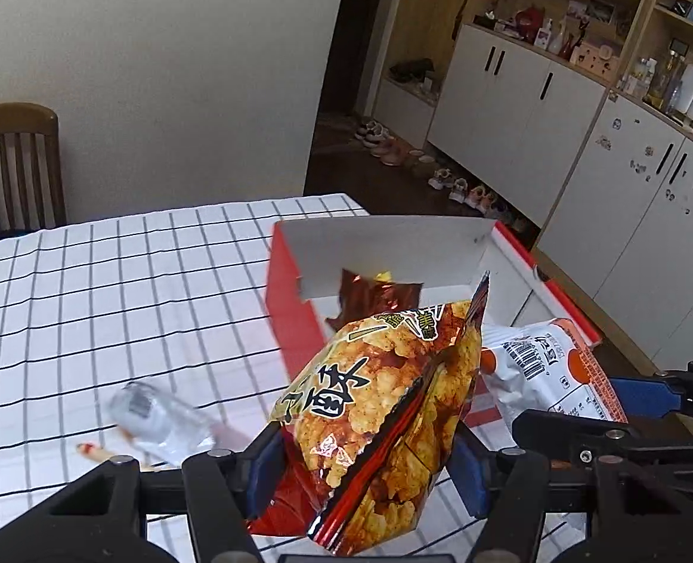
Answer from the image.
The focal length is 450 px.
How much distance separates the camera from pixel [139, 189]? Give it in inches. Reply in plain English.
Relative to the camera, pixel [139, 189] sits at a depth of 47.9in.
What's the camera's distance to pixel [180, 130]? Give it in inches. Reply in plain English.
From where the picture was taken, pixel [180, 130] is about 46.1in away.
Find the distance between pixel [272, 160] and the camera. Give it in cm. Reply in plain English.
The distance from the camera to pixel [272, 160] is 139.5cm.
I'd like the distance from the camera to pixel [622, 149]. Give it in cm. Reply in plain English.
From the lens, pixel [622, 149] is about 158.8cm away.
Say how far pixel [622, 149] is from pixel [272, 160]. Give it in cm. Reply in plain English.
Going straight from pixel [622, 149] to pixel [272, 160] covers 142.7cm.
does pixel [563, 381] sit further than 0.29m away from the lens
no
